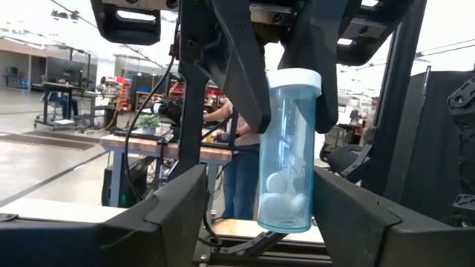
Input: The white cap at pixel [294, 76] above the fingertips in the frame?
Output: yes
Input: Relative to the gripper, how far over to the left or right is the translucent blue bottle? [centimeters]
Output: right 1.0
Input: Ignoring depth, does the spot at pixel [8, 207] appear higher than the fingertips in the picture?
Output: no
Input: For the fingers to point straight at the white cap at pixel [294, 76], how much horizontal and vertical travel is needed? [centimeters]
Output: right 1.3, up 4.4
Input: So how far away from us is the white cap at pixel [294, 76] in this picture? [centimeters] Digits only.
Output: 10.1
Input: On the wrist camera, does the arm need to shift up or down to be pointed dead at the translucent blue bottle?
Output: up
